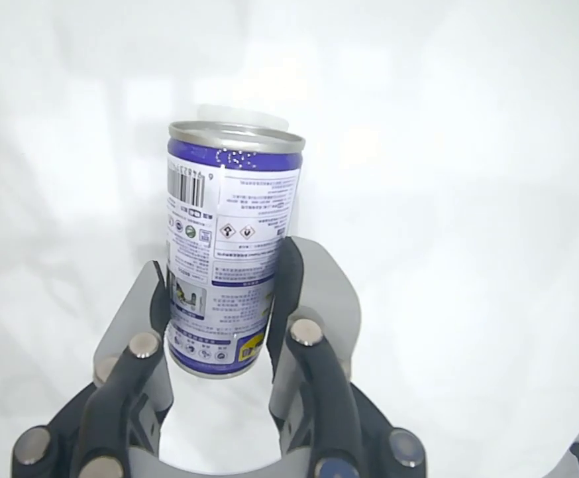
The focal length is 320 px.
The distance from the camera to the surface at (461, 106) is 134 millimeters.
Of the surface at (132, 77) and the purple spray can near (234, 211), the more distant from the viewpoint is the surface at (132, 77).
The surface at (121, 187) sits 130 millimeters from the camera.
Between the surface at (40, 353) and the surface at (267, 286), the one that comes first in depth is the surface at (267, 286).
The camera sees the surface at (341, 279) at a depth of 102 millimeters.
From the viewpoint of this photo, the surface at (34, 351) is 166 millimeters away.
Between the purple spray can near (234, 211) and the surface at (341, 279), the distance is 39 millimeters.
